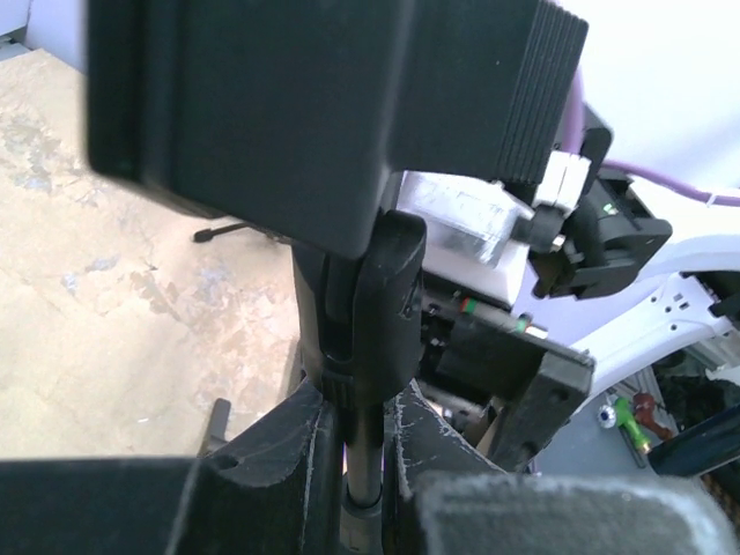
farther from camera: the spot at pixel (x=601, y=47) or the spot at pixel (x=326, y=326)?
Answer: The spot at pixel (x=601, y=47)
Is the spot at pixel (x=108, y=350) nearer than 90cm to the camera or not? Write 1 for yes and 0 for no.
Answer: 1
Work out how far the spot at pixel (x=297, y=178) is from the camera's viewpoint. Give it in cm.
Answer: Around 6.3cm
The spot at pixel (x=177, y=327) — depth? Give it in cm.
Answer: Around 52.9cm
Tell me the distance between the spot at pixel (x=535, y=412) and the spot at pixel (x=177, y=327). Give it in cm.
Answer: Around 42.2cm
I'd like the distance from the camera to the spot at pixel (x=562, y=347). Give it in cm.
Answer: Around 20.3cm
